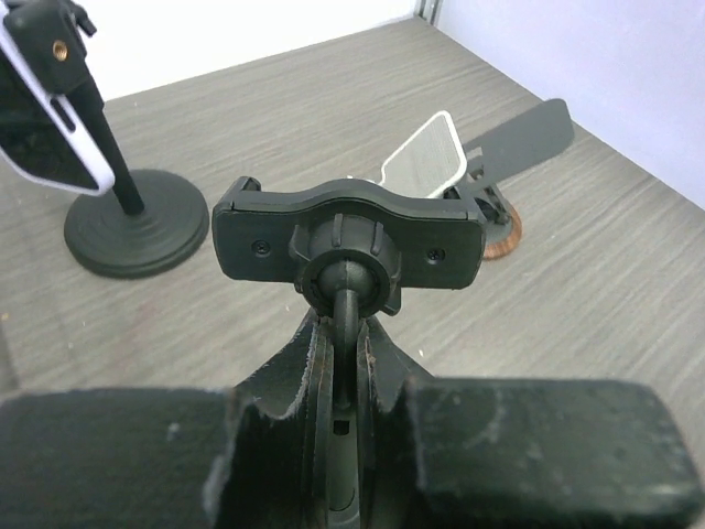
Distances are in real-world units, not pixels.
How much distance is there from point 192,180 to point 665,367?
43.6 cm

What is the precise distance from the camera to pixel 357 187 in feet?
0.373

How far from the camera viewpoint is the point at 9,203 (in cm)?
36.4

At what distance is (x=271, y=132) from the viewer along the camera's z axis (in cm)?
45.6

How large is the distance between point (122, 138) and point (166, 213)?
133 millimetres

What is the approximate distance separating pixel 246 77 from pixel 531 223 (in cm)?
36.4

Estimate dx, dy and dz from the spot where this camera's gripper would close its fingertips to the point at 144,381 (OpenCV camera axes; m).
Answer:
(-0.137, 0.059, 0.140)

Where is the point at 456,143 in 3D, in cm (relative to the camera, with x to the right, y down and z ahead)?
(6.7, -8.0, 28.0)

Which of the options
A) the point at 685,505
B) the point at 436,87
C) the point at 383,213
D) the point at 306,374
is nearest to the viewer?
the point at 685,505

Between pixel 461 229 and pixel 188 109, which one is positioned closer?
pixel 461 229

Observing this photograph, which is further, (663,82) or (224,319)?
(663,82)

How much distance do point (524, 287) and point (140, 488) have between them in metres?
0.380

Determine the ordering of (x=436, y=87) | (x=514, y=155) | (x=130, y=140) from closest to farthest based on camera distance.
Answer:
(x=514, y=155)
(x=130, y=140)
(x=436, y=87)

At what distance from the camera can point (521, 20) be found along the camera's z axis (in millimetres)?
578

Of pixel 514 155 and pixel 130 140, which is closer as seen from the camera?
pixel 514 155

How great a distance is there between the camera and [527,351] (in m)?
0.336

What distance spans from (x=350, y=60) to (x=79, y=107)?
1.259 feet

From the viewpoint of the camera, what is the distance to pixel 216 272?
1.137ft

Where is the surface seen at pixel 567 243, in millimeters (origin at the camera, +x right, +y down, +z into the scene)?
(204, -23, 409)

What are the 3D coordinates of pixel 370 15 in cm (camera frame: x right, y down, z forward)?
(2.6, -37.3, 63.8)

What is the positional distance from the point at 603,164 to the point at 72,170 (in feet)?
1.678

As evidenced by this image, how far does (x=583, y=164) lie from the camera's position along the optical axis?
1.588 feet

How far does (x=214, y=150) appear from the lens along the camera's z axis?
43.0 cm

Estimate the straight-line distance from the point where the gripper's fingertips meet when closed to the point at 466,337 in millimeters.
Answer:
212

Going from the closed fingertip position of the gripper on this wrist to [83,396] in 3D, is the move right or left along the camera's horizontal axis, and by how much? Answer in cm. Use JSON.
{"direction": "left", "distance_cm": 1.8}

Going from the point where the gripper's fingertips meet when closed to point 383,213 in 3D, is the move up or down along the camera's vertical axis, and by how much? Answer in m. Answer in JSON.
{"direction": "up", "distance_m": 0.032}

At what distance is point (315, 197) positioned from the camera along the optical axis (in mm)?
113
